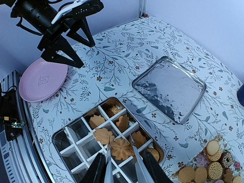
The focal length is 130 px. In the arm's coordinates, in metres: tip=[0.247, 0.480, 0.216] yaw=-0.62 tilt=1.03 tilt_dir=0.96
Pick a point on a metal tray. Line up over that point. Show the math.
Metal tray: at (169, 89)
Where the gripper would land: (126, 163)
Gap right in the picture ≈ 0.134 m
Gap up in the picture ≈ 0.191 m
Picture right, in the arm's axes = (cos(yaw), sin(yaw)) = (cos(-0.62), sin(-0.62)) = (0.814, -0.581)
Picture up, in the arm's axes = (-sin(yaw), cos(yaw)) = (0.581, 0.814)
Move = gap right · picture right + gap up · picture up = 0.134 · (0.814, -0.581) + 0.191 · (0.581, 0.814) = (0.220, 0.078) m
Target = tip + move = (0.247, 0.480) + (0.220, 0.078) = (0.467, 0.558) m
Length of the move = √(0.220² + 0.078²) = 0.233 m
Lined up before moving (within 0.02 m)? 0.233 ≥ 0.02, so no
